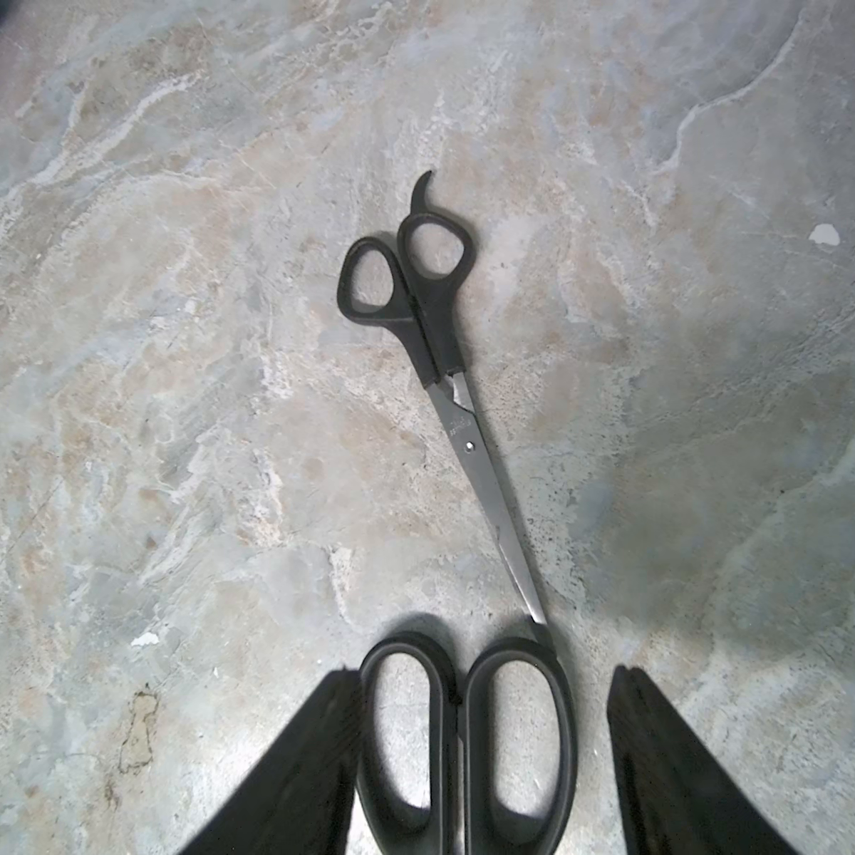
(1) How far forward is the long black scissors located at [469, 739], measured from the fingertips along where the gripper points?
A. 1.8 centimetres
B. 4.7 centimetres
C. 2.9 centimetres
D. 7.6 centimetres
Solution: C
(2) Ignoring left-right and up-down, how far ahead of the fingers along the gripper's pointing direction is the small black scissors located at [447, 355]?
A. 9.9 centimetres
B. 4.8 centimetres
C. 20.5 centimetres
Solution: A
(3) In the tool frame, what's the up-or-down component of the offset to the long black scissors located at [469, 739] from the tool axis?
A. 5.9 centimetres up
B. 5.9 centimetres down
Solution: B
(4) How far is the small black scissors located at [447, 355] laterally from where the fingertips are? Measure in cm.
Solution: 1.1 centimetres to the left
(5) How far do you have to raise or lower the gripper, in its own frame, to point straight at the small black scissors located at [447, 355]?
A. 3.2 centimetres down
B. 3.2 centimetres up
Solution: B
